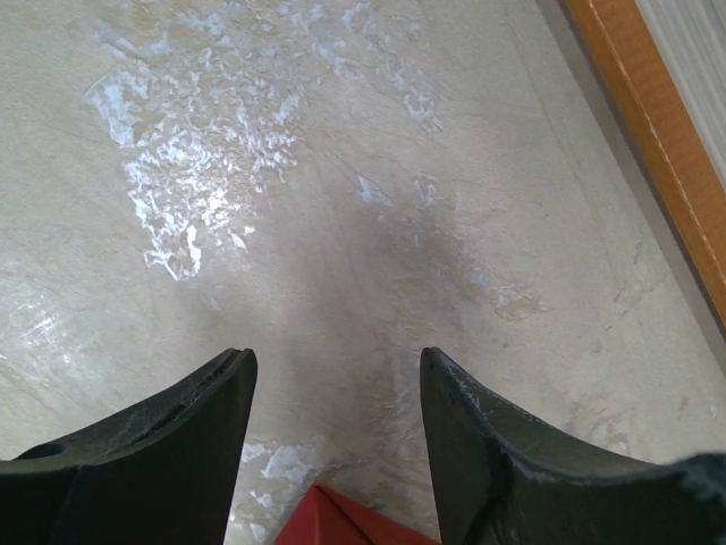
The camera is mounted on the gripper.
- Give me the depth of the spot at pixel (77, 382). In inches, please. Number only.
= 6.8
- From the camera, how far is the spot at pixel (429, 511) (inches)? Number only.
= 7.7
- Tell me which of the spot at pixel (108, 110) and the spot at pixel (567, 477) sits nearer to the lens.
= spot at pixel (567, 477)
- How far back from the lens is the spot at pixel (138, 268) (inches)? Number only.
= 6.8
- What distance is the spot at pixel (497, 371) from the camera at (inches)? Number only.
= 7.7
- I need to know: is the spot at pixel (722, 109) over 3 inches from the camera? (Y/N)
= Y
